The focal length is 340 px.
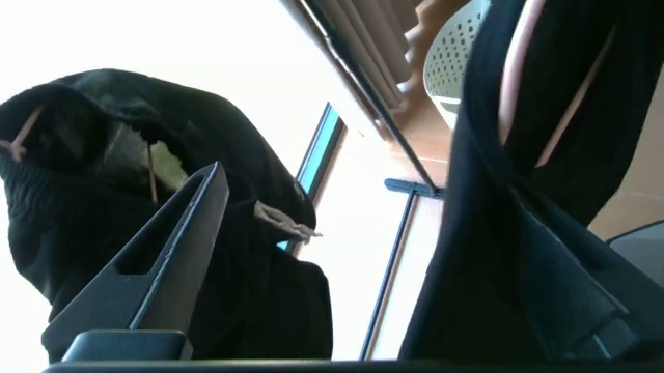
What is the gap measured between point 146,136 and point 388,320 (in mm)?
1064

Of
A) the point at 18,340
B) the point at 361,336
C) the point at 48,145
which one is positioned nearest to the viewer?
the point at 48,145

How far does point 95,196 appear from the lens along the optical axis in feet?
0.83

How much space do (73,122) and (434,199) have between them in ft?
3.81

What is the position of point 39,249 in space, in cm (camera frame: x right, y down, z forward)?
(-20.3, 4.4, 23.4)

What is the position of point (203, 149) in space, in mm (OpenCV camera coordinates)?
(-162, -49, 438)

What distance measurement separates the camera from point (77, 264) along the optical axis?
24.3cm

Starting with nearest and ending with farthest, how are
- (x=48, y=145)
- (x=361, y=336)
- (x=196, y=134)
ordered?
(x=48, y=145) → (x=196, y=134) → (x=361, y=336)

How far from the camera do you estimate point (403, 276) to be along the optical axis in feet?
4.03

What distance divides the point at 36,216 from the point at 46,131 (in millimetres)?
111

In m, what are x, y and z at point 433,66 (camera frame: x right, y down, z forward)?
(0.365, -0.419, 1.163)

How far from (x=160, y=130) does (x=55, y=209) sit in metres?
0.17

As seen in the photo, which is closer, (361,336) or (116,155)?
(116,155)

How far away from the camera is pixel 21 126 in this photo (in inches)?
10.82

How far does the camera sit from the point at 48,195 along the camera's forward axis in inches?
9.35

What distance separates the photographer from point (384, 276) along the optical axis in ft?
4.12

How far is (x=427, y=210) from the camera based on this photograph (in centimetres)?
127.4

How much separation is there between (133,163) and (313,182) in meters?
1.16

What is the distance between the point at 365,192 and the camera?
4.760 ft

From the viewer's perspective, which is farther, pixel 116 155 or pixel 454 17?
pixel 454 17

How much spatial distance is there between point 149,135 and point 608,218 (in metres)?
1.20

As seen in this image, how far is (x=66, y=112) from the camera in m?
0.32
